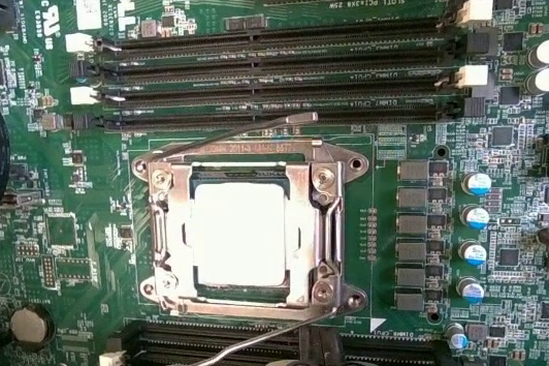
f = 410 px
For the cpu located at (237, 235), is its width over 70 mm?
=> No.
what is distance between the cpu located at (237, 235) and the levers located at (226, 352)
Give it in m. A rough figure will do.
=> 0.05 m.
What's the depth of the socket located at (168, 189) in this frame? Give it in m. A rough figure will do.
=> 0.17 m.
